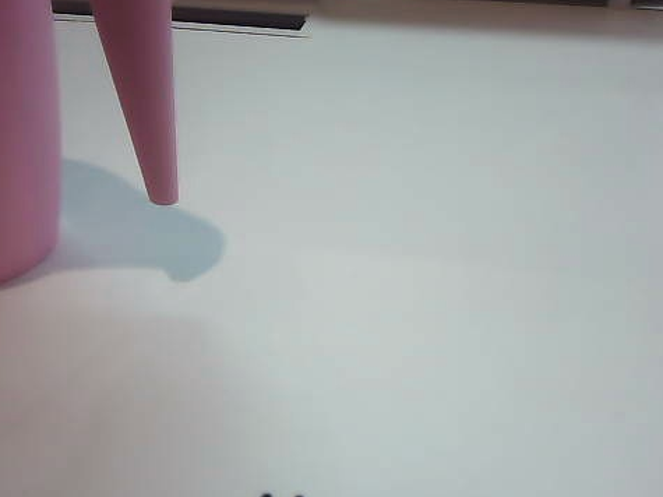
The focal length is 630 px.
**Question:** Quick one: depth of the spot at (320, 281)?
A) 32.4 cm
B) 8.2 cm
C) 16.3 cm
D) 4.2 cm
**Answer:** A)

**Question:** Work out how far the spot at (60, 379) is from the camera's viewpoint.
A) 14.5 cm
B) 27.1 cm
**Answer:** B)

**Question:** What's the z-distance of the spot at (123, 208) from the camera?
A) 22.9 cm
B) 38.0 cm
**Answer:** B)

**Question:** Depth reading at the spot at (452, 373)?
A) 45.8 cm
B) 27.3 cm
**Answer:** B)

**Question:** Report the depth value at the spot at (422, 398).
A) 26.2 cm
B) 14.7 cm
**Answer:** A)

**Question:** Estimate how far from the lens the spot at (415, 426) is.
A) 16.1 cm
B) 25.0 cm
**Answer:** B)

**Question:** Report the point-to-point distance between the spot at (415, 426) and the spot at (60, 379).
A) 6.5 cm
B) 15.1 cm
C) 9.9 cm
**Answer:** B)

